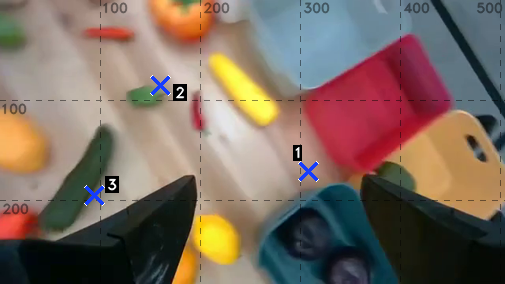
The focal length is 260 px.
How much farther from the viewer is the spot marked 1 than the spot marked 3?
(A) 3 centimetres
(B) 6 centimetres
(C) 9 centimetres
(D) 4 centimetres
(B) 6 centimetres
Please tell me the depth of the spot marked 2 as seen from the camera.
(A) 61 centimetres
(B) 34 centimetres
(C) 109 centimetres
(B) 34 centimetres
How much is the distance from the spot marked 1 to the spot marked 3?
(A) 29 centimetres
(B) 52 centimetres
(A) 29 centimetres
